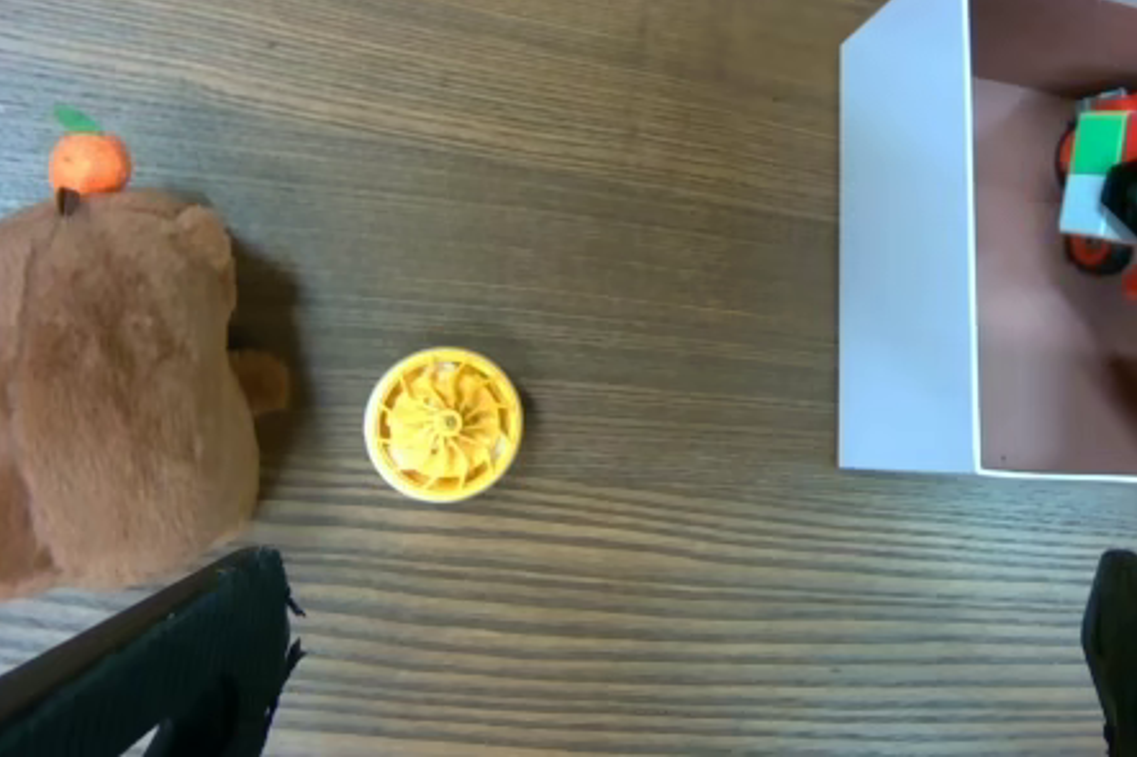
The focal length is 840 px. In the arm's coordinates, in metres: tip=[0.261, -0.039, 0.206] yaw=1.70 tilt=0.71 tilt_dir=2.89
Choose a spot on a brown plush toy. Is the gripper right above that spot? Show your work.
Brown plush toy: pixel (83, 399)
Going straight down, the gripper lands at: (503, 498)
Offset right in the image ≈ -0.108 m
Offset up in the image ≈ 0.027 m
Image right, in the arm's axes = (cos(yaw), sin(yaw)) = (cos(1.70), sin(1.70)) = (-0.129, 0.992)
Image up, in the arm's axes = (-sin(yaw), cos(yaw)) = (-0.992, -0.129)
Move = offset right × image right + offset up × image up = -0.108 × (-0.129, 0.992) + 0.027 × (-0.992, -0.129) = (-0.013, -0.111) m
Target = tip + move = (0.261, -0.039) + (-0.013, -0.111) = (0.248, -0.150) m
Distance to move = √((-0.013)² + (-0.111)²) = 0.112 m
Lined up (within 0.02 m)? 0.112 ≥ 0.02, so no
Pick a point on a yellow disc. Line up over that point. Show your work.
Yellow disc: pixel (442, 409)
Going straight down, the gripper lands at: (503, 498)
Offset right in the image ≈ -0.024 m
Offset up in the image ≈ 0.030 m
Image right, in the arm's axes = (cos(yaw), sin(yaw)) = (cos(1.70), sin(1.70)) = (-0.129, 0.992)
Image up, in the arm's axes = (-sin(yaw), cos(yaw)) = (-0.992, -0.129)
Move = offset right × image right + offset up × image up = -0.024 × (-0.129, 0.992) + 0.030 × (-0.992, -0.129) = (-0.027, -0.028) m
Target = tip + move = (0.261, -0.039) + (-0.027, -0.028) = (0.234, -0.067) m
Distance to move = √((-0.027)² + (-0.028)²) = 0.039 m
Already lined up (within 0.02 m)? 0.039 ≥ 0.02, so no
